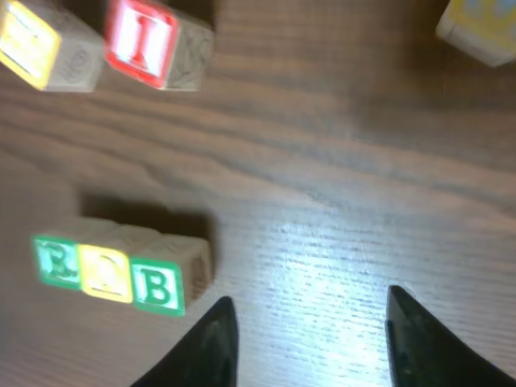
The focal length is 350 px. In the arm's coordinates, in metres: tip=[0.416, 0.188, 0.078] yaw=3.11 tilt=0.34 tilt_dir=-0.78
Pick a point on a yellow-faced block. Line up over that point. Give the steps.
Yellow-faced block: pixel (104, 262)
Where the gripper would land: (344, 229)
Error right in the picture ≈ -0.120 m
Error up in the picture ≈ -0.020 m
Picture right, in the arm's axes = (cos(yaw), sin(yaw)) = (cos(3.11), sin(3.11)) = (-1.000, 0.032)
Picture up, in the arm's axes = (-sin(yaw), cos(yaw)) = (-0.032, -1.000)
Move = error right × picture right + error up × picture up = -0.120 × (-1.000, 0.032) + (-0.020) × (-0.032, -1.000) = (0.121, 0.016) m
New position = tip + move = (0.416, 0.188) + (0.121, 0.016) = (0.537, 0.204) m
Length of the move = √(0.121² + 0.016²) = 0.122 m
Lined up to begin with (within 0.02 m)? 0.122 ≥ 0.02, so no
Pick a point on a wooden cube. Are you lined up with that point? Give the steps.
Wooden cube: pixel (493, 28)
Where the gripper would land: (344, 229)
Error right in the picture ≈ 0.051 m
Error up in the picture ≈ 0.083 m
Picture right, in the arm's axes = (cos(yaw), sin(yaw)) = (cos(3.11), sin(3.11)) = (-1.000, 0.032)
Picture up, in the arm's axes = (-sin(yaw), cos(yaw)) = (-0.032, -1.000)
Move = error right × picture right + error up × picture up = 0.051 × (-1.000, 0.032) + 0.083 × (-0.032, -1.000) = (-0.054, -0.081) m
New position = tip + move = (0.416, 0.188) + (-0.054, -0.081) = (0.362, 0.107) m
Length of the move = √((-0.054)² + (-0.081)²) = 0.097 m
Lined up (within 0.02 m)? 0.097 ≥ 0.02, so no
